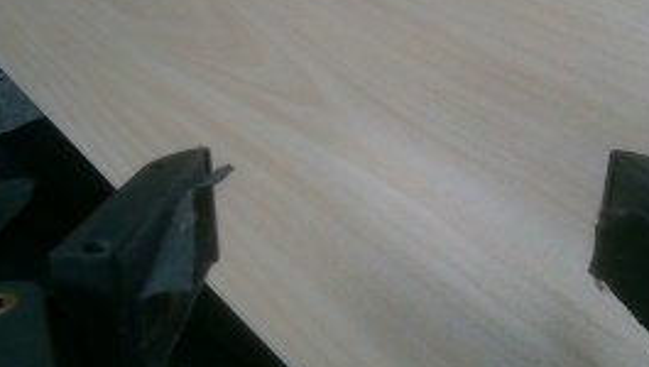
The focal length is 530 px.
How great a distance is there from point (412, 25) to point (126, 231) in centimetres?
13.8

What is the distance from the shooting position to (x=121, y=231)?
0.232 ft

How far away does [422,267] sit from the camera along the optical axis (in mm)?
140

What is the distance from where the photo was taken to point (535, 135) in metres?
0.149

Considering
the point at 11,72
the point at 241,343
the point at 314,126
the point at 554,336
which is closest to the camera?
the point at 554,336

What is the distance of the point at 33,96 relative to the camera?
0.695 ft

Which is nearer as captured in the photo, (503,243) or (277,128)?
(503,243)

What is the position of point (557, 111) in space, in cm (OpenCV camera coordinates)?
(6.8, -2.1, 15.1)

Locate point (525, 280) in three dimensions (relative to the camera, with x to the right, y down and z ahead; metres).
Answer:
(0.050, 0.024, 0.132)

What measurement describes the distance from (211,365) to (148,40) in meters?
0.130

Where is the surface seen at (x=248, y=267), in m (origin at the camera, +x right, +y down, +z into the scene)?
(-0.021, 0.023, 0.153)

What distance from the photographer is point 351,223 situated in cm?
15.1

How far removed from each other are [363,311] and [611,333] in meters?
0.058

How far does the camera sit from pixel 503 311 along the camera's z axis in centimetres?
13.0

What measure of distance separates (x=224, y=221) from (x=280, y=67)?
59 millimetres

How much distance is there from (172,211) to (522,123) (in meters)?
0.108

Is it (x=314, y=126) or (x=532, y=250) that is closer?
(x=532, y=250)

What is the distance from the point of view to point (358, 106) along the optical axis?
16.9cm

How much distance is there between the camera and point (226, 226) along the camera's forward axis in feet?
0.528

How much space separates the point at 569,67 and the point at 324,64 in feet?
0.260

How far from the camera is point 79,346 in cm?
6.9

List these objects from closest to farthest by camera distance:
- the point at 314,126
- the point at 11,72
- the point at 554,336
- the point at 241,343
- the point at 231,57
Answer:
the point at 554,336 → the point at 241,343 → the point at 314,126 → the point at 231,57 → the point at 11,72

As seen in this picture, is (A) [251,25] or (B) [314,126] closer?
(B) [314,126]
